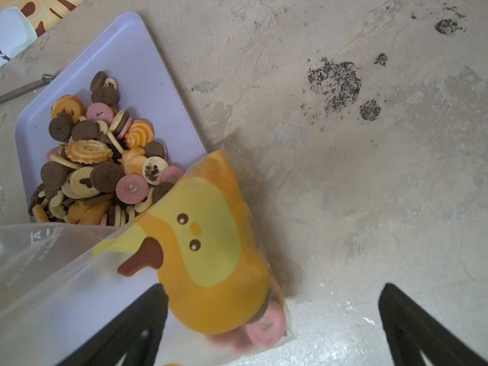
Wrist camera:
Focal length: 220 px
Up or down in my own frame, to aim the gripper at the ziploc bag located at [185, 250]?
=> down
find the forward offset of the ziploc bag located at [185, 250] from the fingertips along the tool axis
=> approx. 2.3 in
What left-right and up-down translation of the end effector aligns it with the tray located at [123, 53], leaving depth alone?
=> left: 8.4 in and up: 3.6 in
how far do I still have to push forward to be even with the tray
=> approx. 11.1 in
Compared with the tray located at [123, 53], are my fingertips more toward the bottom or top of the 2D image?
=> bottom
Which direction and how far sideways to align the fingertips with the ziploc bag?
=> left: 2.6 in
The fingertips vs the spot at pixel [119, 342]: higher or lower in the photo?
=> higher
